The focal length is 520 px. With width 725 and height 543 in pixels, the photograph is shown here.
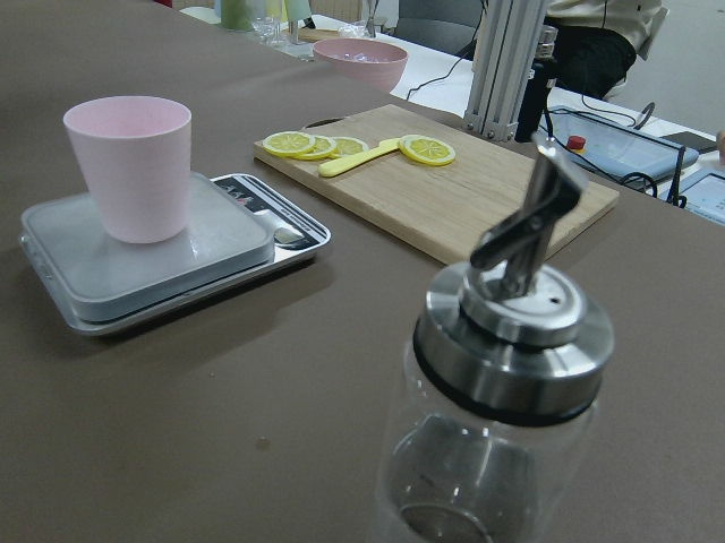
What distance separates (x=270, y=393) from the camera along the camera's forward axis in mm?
322

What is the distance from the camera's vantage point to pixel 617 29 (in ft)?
4.680

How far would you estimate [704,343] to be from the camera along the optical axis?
39.6 centimetres

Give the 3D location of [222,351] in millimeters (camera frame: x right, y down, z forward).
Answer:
(-94, 54, 347)

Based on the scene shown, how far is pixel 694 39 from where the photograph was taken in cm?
207.3

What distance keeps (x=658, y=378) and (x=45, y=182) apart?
0.555 meters

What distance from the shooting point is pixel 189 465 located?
0.911ft

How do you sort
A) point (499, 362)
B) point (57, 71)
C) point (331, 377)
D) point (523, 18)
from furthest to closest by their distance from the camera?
point (57, 71) > point (523, 18) > point (331, 377) > point (499, 362)

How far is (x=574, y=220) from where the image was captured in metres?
0.501

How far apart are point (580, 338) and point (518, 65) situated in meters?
0.581

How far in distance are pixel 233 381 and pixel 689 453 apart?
0.915 ft

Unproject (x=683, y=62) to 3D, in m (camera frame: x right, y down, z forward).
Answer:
(1.306, -0.847, 2.130)

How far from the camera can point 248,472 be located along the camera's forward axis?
27.8 centimetres

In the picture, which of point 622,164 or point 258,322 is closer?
point 258,322

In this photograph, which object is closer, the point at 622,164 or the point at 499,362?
the point at 499,362

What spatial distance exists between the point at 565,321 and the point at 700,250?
18.40 inches

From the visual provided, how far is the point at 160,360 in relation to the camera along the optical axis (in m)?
0.336

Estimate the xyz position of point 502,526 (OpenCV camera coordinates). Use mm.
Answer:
(40, 75, 153)

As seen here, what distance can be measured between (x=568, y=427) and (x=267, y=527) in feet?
0.578

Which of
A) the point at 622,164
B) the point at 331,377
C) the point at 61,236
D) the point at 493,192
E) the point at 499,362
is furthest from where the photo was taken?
the point at 622,164

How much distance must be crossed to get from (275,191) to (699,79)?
224.8cm

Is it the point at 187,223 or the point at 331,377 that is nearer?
the point at 331,377

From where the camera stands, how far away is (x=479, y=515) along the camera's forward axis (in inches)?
5.91
